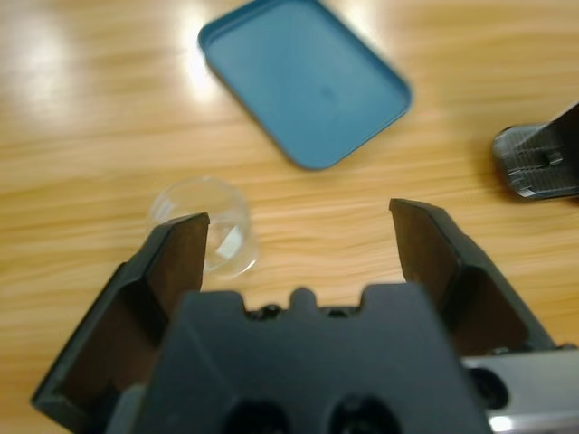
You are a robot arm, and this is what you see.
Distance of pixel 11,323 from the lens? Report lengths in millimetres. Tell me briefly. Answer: 251 mm from the camera.
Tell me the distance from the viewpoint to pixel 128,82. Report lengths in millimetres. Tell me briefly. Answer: Its depth is about 316 mm.
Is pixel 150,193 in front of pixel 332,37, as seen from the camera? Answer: Yes.
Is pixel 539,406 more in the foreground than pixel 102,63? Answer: Yes.
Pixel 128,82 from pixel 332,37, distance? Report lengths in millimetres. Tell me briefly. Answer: I get 254 mm.
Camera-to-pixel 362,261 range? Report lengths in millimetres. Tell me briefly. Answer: Depth: 270 mm.
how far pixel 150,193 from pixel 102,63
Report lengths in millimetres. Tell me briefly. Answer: My estimate is 187 mm.
